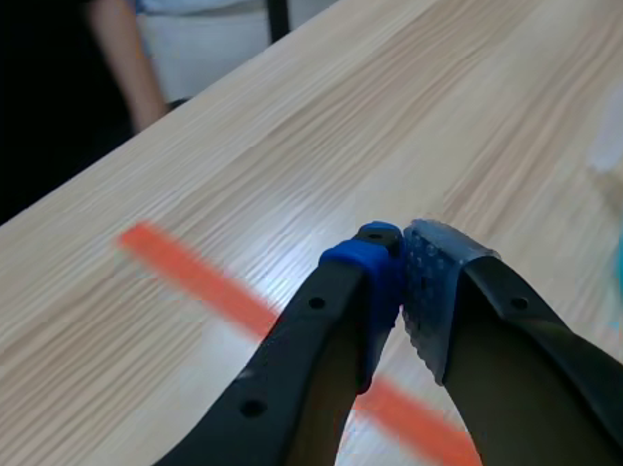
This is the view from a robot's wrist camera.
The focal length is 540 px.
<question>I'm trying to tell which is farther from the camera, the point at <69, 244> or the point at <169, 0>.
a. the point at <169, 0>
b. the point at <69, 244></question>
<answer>a. the point at <169, 0></answer>
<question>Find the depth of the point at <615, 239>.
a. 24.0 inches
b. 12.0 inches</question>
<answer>b. 12.0 inches</answer>
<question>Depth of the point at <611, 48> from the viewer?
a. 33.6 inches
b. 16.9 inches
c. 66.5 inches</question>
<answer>b. 16.9 inches</answer>
